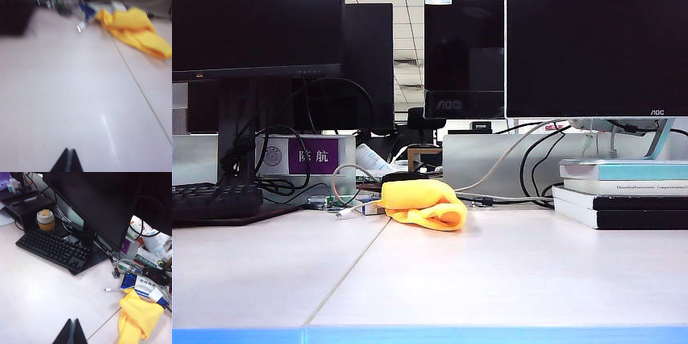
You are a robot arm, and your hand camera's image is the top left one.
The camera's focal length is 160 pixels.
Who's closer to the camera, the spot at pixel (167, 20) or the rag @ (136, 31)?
That's the rag @ (136, 31).
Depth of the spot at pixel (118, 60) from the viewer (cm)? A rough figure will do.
I'd say 38 centimeters.
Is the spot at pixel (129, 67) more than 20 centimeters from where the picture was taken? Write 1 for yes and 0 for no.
1
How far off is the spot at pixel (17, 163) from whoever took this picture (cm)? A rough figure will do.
Close to 19 centimeters.
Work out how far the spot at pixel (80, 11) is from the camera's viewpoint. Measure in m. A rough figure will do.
It's about 0.50 meters away.
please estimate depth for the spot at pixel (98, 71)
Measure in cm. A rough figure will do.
I'd estimate 34 centimeters.
